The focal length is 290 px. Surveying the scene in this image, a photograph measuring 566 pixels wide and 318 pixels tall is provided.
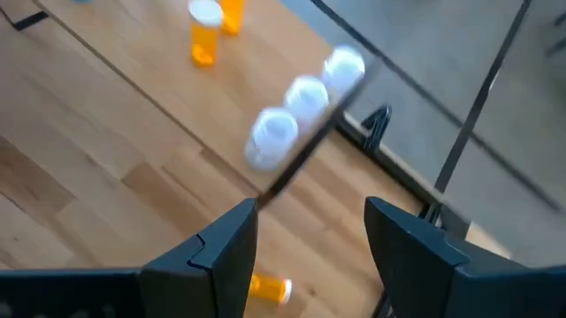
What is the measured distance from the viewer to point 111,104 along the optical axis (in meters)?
0.38

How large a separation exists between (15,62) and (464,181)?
1903mm

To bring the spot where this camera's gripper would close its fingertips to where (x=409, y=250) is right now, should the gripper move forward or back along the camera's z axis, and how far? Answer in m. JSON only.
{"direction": "back", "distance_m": 0.034}

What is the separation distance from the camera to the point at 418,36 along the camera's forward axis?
6.537 feet

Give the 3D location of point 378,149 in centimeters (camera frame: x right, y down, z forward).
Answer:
(15.5, -1.6, 49.6)

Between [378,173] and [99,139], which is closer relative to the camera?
[99,139]

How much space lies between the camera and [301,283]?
387 millimetres

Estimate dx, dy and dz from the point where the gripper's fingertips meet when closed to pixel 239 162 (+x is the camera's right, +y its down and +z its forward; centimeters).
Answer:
(-5.5, -1.5, 15.1)

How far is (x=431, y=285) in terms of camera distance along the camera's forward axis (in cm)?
6.7

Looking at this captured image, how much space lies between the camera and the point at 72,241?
32.1 centimetres

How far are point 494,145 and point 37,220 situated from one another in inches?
89.02

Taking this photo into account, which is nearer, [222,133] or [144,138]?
[222,133]

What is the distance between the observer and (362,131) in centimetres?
50.2

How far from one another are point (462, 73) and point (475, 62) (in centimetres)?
21.9

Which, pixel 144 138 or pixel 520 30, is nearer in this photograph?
pixel 144 138

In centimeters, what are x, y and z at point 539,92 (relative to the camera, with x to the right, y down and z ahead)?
(197.9, -52.9, 224.9)

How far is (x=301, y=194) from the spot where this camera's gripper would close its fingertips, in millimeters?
323

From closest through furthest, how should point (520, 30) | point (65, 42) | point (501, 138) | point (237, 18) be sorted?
point (237, 18) < point (65, 42) < point (501, 138) < point (520, 30)

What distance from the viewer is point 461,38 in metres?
2.15

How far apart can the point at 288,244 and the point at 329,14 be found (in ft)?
5.76

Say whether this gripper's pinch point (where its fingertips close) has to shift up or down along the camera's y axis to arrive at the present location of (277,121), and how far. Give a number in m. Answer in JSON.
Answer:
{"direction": "up", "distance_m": 0.047}

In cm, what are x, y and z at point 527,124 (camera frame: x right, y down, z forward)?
(173.0, -25.4, 206.0)

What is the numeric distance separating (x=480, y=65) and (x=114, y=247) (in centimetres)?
254.5

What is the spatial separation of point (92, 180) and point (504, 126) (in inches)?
93.86

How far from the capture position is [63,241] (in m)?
0.32

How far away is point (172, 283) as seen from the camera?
42 millimetres

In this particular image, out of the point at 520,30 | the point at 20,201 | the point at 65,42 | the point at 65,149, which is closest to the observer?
the point at 20,201
